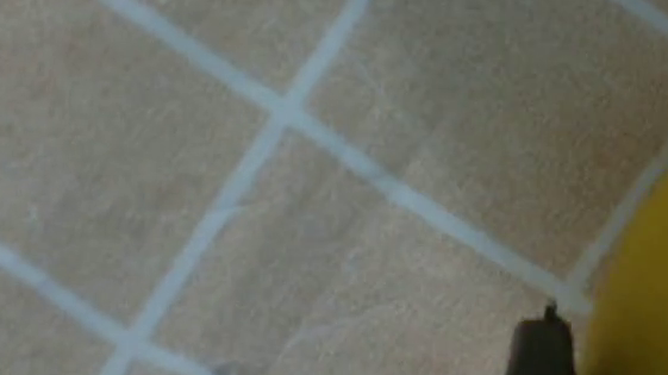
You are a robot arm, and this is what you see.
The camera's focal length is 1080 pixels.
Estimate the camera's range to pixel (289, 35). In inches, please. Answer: Around 6.3 in.
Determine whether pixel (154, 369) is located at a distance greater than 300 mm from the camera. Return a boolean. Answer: false
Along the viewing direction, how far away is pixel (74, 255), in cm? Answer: 16.9 cm, roughly.
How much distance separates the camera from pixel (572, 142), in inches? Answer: Roughly 6.2 in.
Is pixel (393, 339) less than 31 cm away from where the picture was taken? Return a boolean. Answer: true
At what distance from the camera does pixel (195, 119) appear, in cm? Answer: The depth is 16.3 cm.
